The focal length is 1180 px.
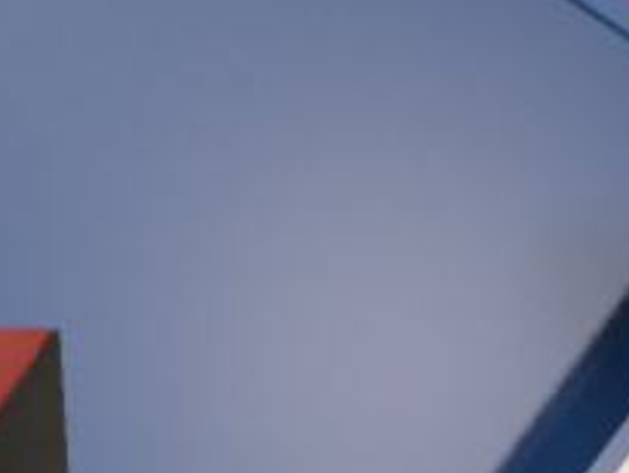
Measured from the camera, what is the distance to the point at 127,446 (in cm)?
26.8

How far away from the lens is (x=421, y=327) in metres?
0.258

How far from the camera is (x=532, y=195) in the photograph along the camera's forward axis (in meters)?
0.250

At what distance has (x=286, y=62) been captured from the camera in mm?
245

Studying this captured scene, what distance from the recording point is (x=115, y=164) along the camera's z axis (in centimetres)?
25.2
